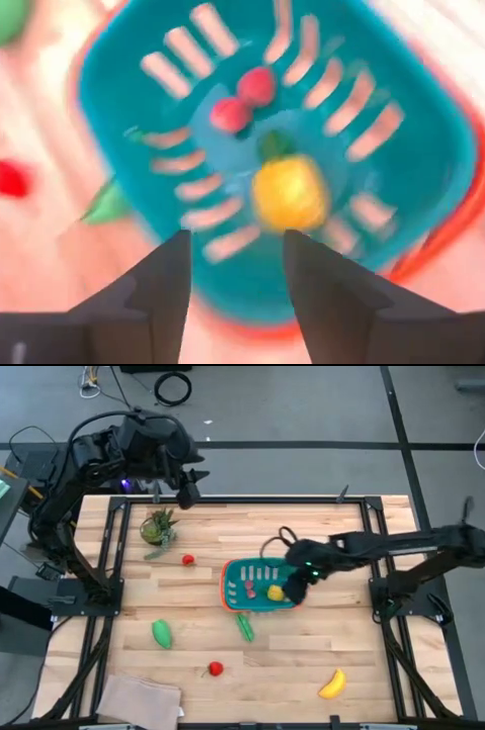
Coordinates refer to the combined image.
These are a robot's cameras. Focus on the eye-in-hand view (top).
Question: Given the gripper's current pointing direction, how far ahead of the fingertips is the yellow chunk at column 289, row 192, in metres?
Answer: 0.102 m more.

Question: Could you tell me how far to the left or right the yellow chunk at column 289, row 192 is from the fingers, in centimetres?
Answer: Just about 4.0 cm to the right.

